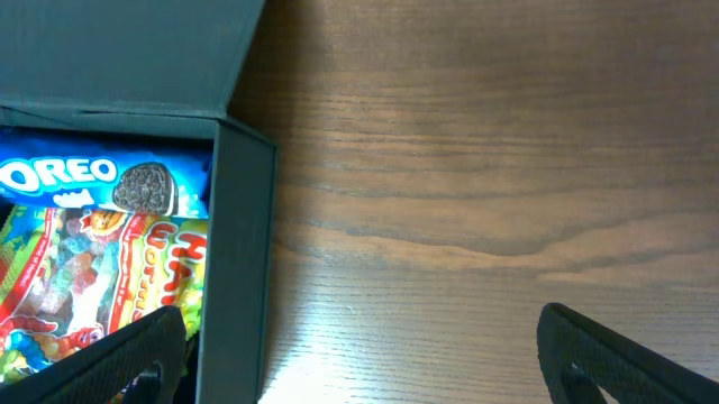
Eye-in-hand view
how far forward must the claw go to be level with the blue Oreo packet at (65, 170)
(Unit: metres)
0.13 m in the pointing direction.
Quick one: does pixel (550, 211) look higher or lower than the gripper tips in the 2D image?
In the 2D image, pixel (550, 211) appears higher than the gripper tips.
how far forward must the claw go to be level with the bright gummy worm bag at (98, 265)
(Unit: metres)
0.12 m in the pointing direction.
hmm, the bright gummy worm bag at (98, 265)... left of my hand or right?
The answer is left.
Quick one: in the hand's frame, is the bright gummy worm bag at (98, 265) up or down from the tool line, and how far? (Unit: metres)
It's 0.06 m down.
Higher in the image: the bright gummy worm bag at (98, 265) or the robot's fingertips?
The bright gummy worm bag at (98, 265) is higher in the image.
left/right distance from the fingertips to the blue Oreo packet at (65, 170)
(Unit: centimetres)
Probably 18 cm to the left.
